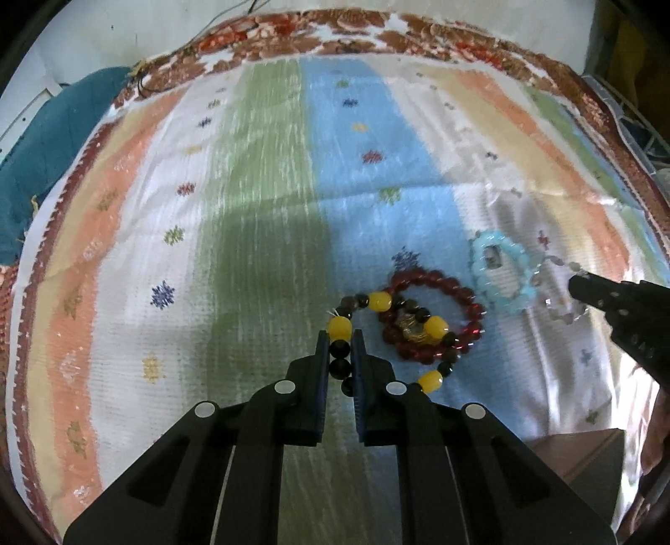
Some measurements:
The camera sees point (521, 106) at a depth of 33 centimeters.
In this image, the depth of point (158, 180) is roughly 22 centimeters.
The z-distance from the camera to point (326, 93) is 28 centimeters.
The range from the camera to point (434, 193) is 20 centimeters.
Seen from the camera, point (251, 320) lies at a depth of 16 centimeters.
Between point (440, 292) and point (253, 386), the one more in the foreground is point (253, 386).
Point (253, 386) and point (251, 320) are 4 centimeters apart.
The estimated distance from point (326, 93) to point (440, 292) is 30 centimeters.
